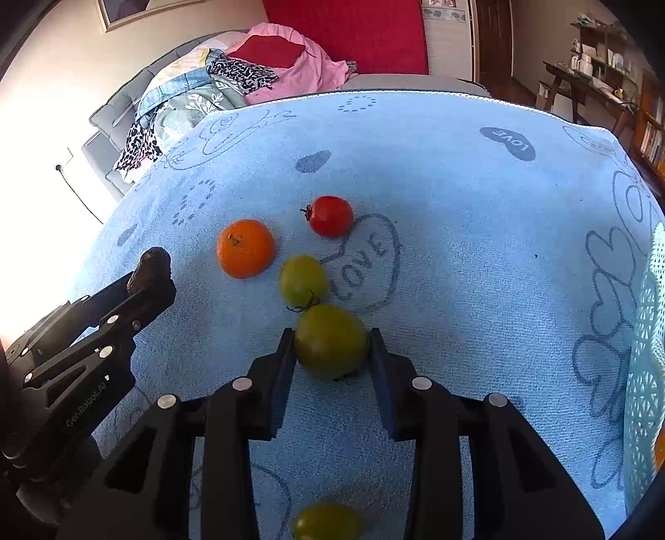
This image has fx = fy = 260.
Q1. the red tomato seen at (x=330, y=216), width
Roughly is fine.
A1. 3 cm

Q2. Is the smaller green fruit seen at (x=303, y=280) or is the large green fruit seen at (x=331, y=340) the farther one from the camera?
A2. The smaller green fruit

